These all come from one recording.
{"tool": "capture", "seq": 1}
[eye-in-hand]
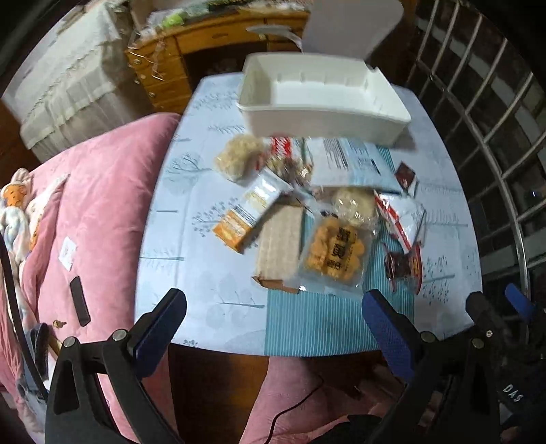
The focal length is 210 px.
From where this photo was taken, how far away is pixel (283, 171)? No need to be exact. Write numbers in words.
Three hundred twenty-two millimetres

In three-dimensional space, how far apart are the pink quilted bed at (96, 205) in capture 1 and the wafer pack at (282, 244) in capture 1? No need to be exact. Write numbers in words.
Six hundred twenty-eight millimetres

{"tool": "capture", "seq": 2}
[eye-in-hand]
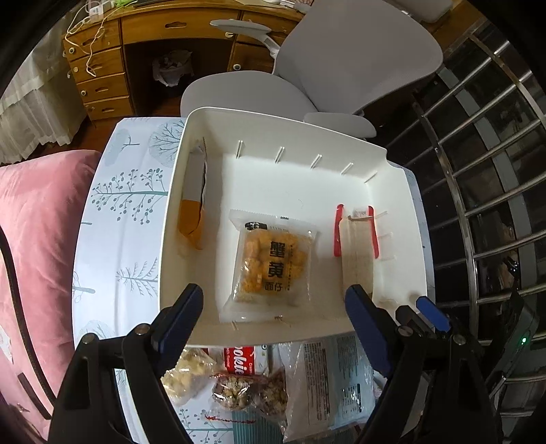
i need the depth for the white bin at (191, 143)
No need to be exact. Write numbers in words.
Two hundred twenty-two millimetres

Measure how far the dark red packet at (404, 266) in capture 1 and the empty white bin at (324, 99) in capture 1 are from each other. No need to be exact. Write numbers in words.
Four hundred twelve millimetres

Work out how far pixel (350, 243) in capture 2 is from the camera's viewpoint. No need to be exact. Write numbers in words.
Three hundred one millimetres

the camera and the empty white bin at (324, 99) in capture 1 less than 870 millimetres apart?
Yep

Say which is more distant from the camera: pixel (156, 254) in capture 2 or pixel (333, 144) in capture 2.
Pixel (333, 144) in capture 2

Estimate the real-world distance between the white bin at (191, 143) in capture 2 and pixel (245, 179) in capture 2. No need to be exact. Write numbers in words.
Ninety-nine millimetres

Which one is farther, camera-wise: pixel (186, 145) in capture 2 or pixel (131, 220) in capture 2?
Pixel (131, 220) in capture 2

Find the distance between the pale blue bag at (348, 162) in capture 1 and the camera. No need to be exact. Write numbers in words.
Two hundred eighty-six millimetres

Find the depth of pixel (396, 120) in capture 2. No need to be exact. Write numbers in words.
Five hundred ninety-two millimetres

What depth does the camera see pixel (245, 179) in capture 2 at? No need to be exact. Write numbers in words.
Two hundred ninety-eight millimetres

